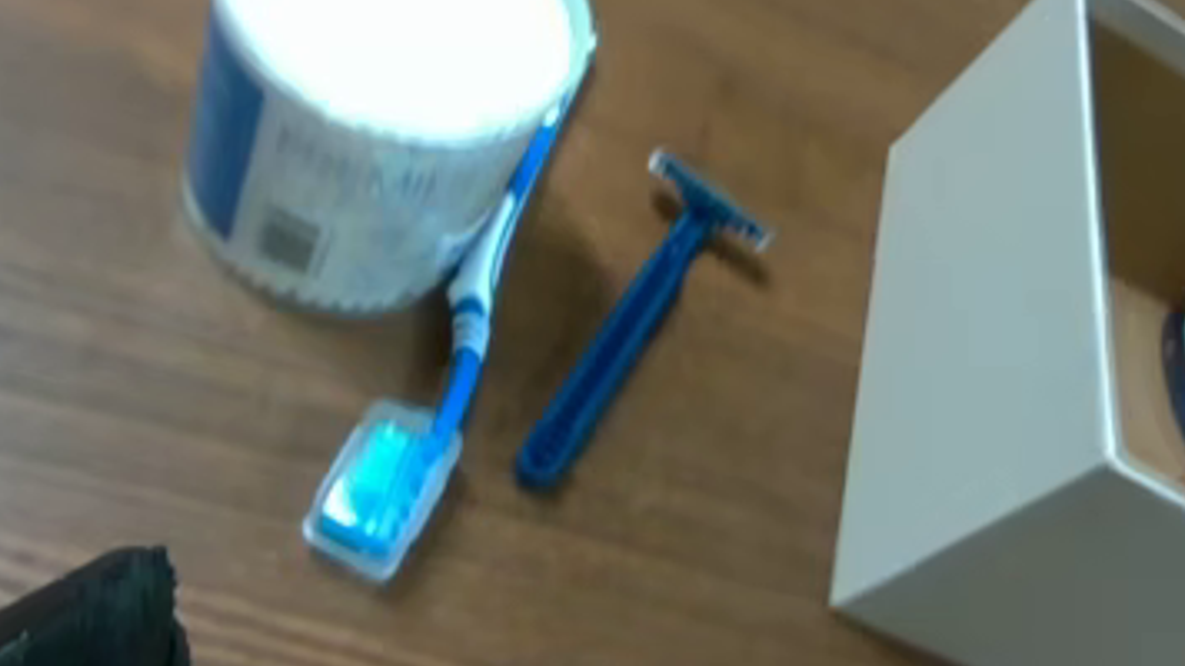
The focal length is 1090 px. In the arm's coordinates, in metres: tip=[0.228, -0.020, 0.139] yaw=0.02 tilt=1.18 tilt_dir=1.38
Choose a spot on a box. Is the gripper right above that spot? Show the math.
Box: at (1016, 397)
Going straight down, the gripper lands: below the picture
Error right in the picture: about 0.121 m
Error up in the picture: about 0.091 m
Picture right, in the arm's axes = (cos(yaw), sin(yaw)) = (cos(0.02), sin(0.02)) = (1.000, 0.020)
Picture up, in the arm's axes = (-sin(yaw), cos(yaw)) = (-0.020, 1.000)
Move = error right * picture right + error up * picture up = 0.121 * (1.000, 0.020) + 0.091 * (-0.020, 1.000) = (0.119, 0.093) m
Target = tip + move = (0.228, -0.020) + (0.119, 0.093) = (0.347, 0.073) m
Distance to move = sqrt(0.119^2 + 0.093^2) = 0.151 m
Lined up (within 0.02 m)? 0.151 >= 0.02, so no
